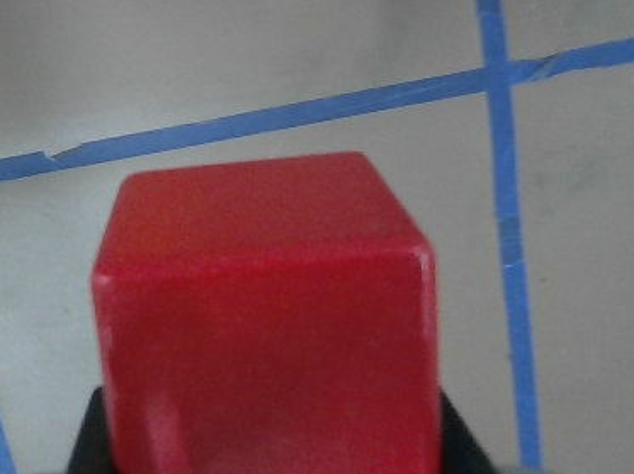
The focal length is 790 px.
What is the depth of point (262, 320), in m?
0.12
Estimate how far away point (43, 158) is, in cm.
33.7
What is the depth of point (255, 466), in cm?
12.0
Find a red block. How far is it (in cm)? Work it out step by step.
Position in the image: (262, 287)
Edge pixels: (103, 363), (435, 337)
Apparent size = √((435 − 103)² + (363 − 337)²) = 333 px
True size ≈ 5.0 cm
Distance from the camera = focal length × true size / apparent size = 790 × 5.0 / 333 = 11.9 cm
